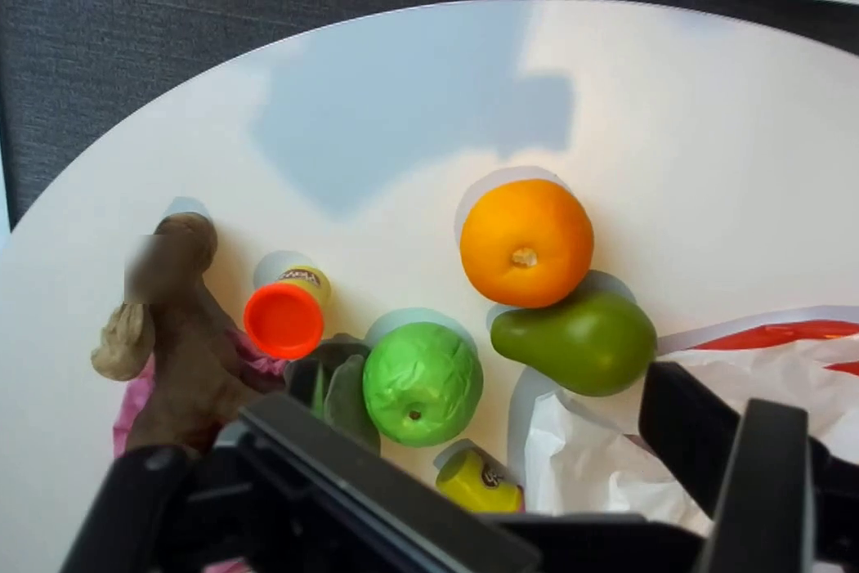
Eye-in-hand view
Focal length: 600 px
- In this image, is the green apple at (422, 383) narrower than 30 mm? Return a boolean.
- false
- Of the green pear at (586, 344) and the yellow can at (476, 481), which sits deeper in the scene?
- the yellow can
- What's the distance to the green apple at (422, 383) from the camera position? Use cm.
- 36.5 cm
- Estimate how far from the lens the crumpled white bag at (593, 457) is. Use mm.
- 390 mm
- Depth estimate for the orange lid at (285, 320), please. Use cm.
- 38.4 cm
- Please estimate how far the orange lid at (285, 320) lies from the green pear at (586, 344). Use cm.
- 18.4 cm
